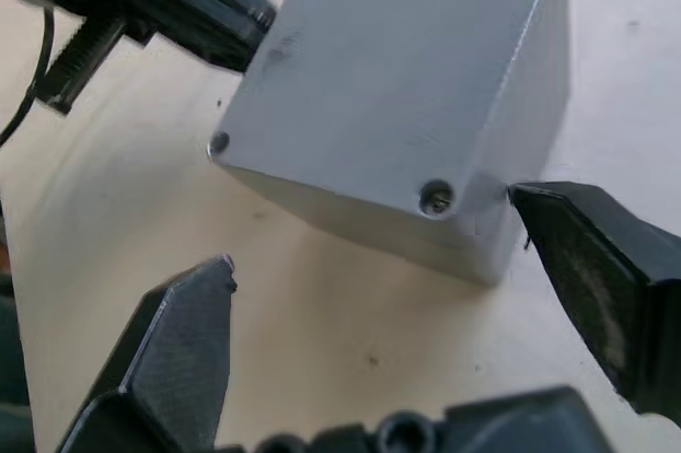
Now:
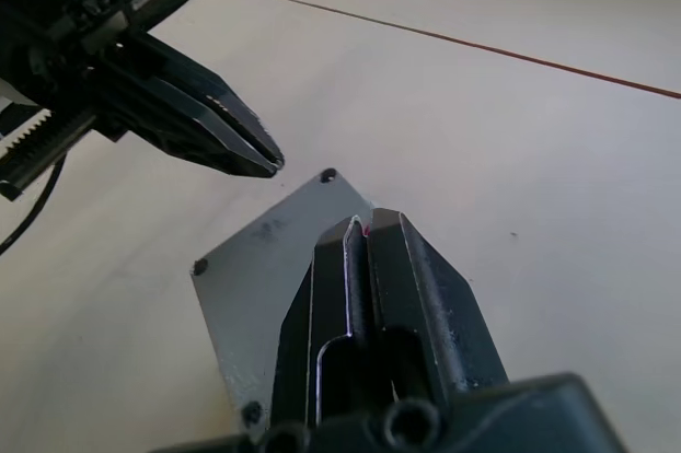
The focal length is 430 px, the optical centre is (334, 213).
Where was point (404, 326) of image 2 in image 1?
on the gripper
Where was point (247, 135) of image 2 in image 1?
moved
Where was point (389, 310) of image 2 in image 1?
on the gripper
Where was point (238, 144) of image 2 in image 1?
moved
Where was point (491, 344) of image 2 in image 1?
on the gripper
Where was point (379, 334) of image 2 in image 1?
on the gripper
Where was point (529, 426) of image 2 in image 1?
on the gripper
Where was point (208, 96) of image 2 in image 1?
moved
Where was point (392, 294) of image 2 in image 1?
on the gripper
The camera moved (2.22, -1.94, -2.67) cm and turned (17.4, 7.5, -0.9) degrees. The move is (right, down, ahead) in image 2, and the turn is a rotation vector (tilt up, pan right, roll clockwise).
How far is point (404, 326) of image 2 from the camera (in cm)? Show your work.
Match in image 1: it moves with the camera, so can't triangulate
Depth ≈ 6.0 cm
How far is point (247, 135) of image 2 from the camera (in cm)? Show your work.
Match in image 1: it moved, so can't triangulate
Depth ≈ 14.5 cm
